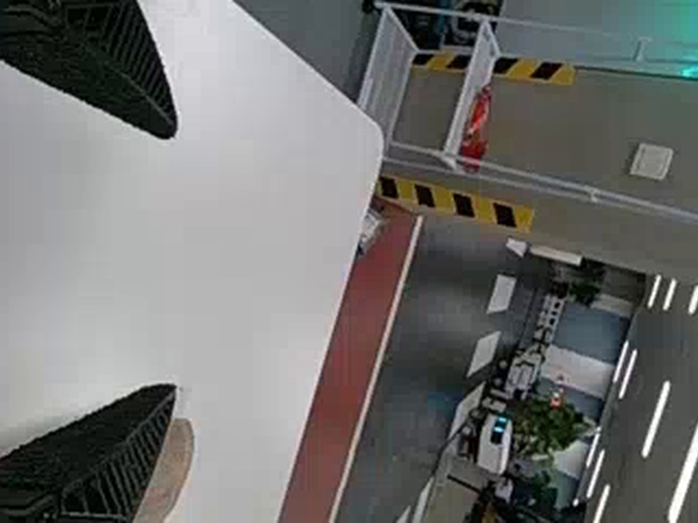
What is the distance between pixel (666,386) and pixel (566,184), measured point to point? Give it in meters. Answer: about 7.52 m
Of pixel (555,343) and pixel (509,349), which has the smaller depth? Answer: pixel (509,349)
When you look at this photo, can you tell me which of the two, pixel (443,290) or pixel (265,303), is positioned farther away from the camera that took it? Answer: pixel (443,290)
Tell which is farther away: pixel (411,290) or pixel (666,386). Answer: pixel (666,386)
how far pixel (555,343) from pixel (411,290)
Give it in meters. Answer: about 11.21 m
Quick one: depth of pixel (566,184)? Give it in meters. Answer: about 1.59 m
